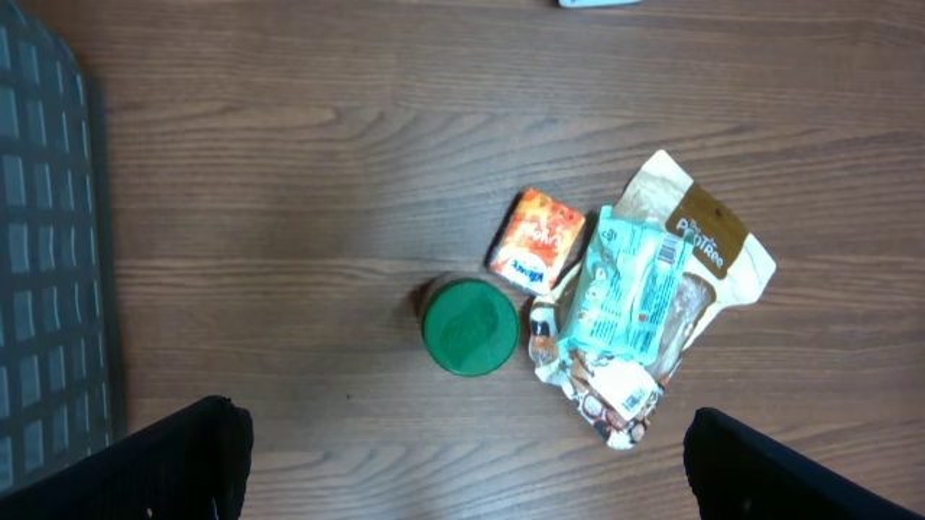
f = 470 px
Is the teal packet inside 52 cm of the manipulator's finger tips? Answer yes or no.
yes
